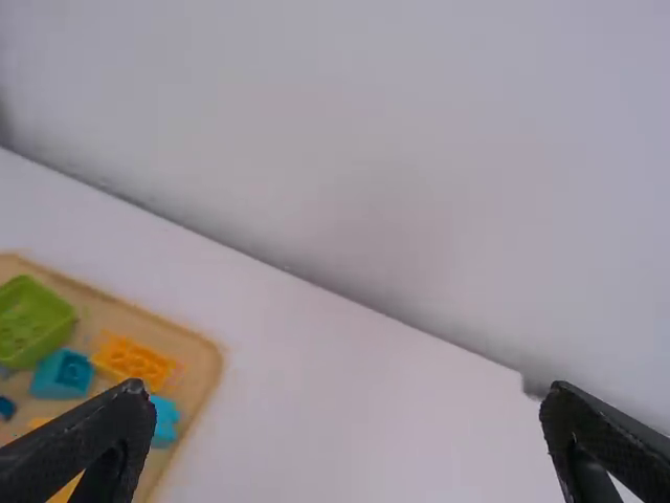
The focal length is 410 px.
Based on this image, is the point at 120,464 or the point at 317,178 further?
the point at 317,178

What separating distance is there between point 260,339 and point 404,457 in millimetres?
187

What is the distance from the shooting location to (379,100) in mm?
381

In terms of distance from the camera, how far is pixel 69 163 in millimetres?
531

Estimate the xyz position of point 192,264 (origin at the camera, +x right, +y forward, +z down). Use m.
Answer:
(-0.176, 0.474, 0.011)

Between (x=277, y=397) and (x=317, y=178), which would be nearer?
(x=277, y=397)

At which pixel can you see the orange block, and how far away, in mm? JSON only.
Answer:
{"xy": [134, 362], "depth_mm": 358}

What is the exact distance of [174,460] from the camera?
0.335 meters

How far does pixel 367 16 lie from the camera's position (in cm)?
34.1

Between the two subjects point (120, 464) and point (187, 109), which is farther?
point (187, 109)

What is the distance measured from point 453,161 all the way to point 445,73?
0.083 metres

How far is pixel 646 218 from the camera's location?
38.2 centimetres

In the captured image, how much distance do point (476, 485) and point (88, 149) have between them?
58.6 centimetres

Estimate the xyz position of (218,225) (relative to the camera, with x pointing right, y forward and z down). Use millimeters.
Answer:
(-163, 529, -38)

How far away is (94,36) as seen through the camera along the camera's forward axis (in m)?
0.413

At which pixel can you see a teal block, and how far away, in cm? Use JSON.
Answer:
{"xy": [64, 374], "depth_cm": 33.2}

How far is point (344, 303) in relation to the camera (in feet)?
1.651

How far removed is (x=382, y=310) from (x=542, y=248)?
212 mm

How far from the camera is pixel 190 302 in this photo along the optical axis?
44.0 cm
